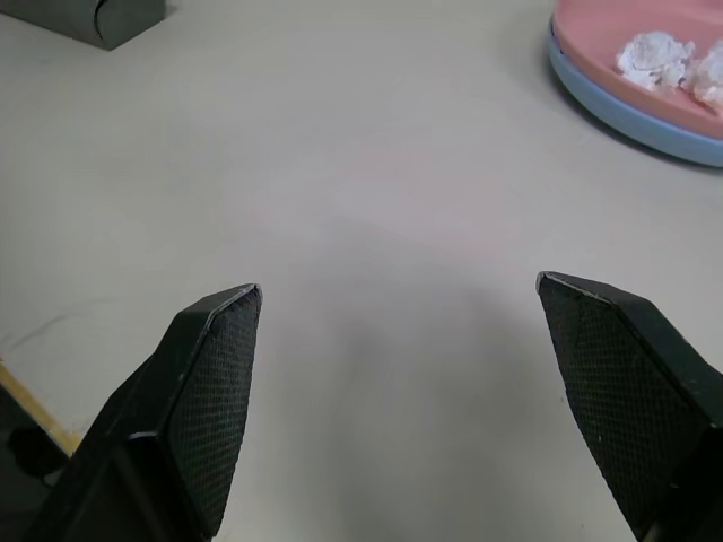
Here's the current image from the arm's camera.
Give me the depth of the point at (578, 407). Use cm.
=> around 8.4cm
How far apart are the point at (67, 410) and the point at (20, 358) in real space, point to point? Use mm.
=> around 29mm
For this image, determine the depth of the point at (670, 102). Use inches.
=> around 8.7in
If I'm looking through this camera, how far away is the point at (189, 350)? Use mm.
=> around 66mm
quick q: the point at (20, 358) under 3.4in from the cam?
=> no
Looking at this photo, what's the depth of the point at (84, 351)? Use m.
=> around 0.162m
